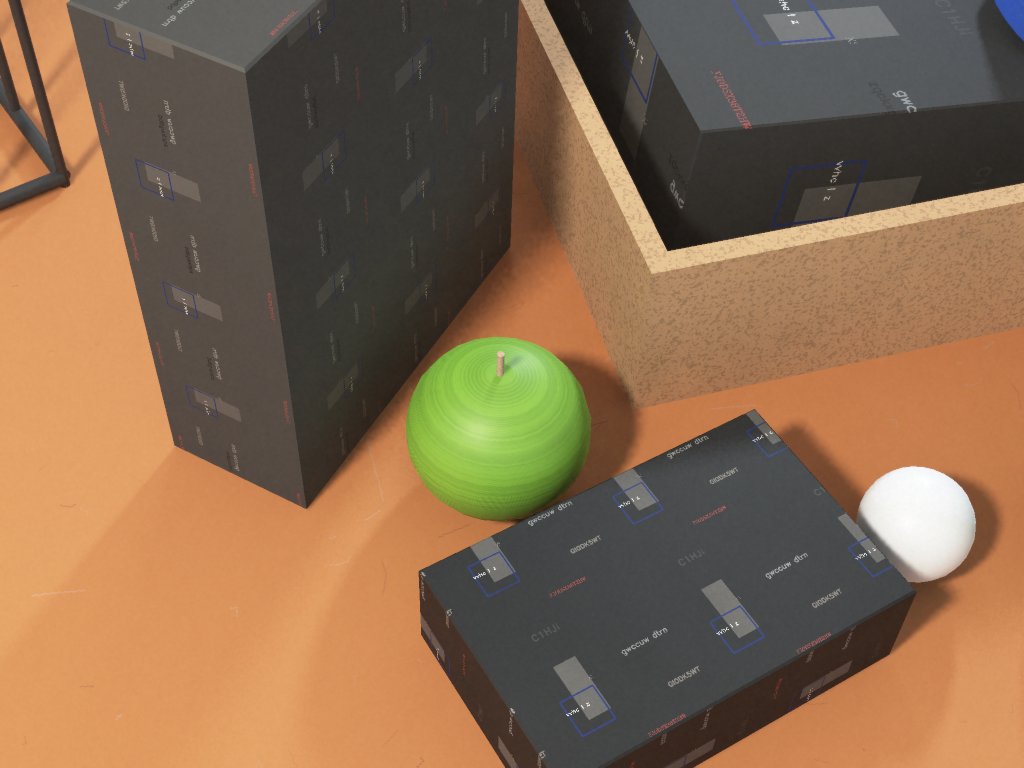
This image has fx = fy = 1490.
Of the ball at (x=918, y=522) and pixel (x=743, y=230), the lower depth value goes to the ball at (x=918, y=522).
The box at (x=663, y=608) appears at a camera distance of 18.4 inches.
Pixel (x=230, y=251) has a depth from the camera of 17.6 inches.
